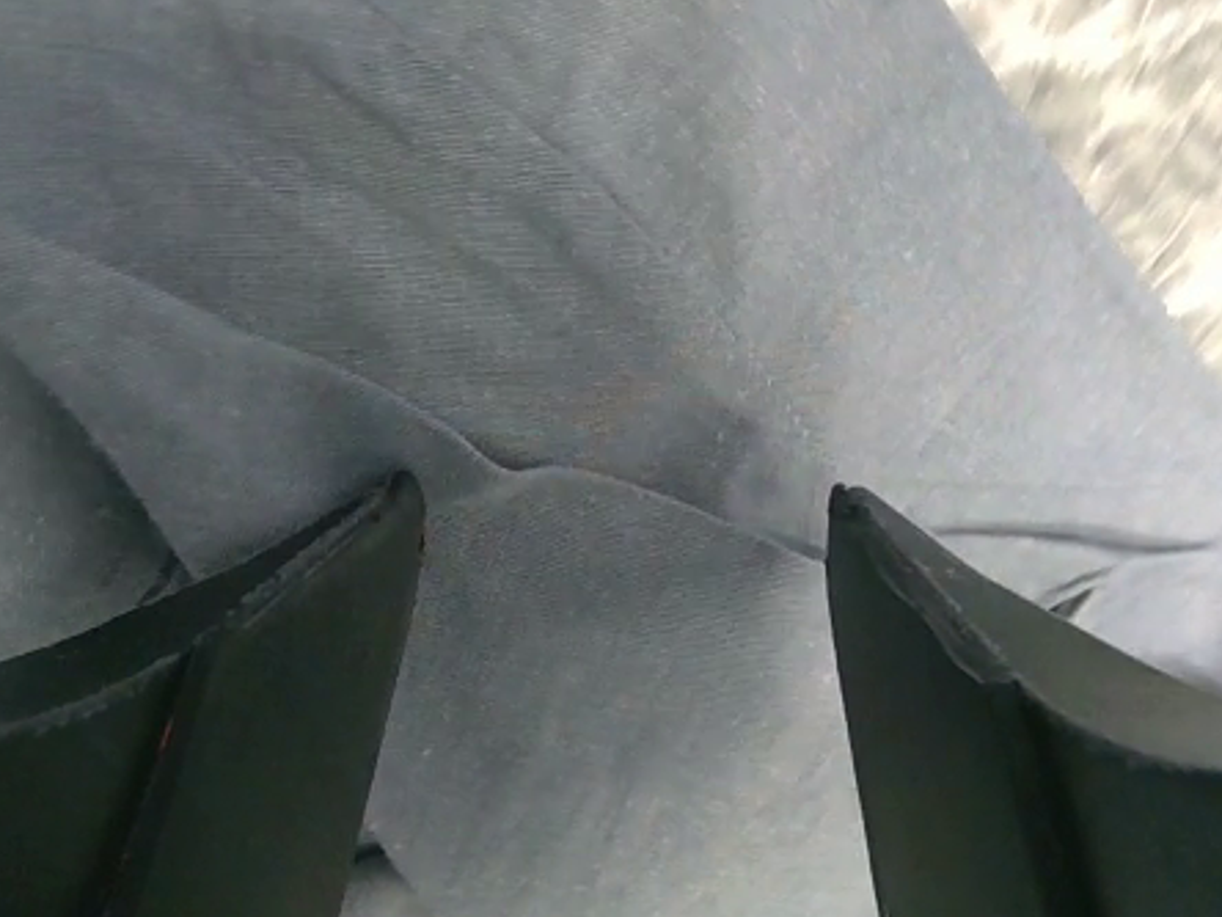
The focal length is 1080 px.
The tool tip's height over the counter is 0.7 in.
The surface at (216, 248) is 0.0 in above the counter.
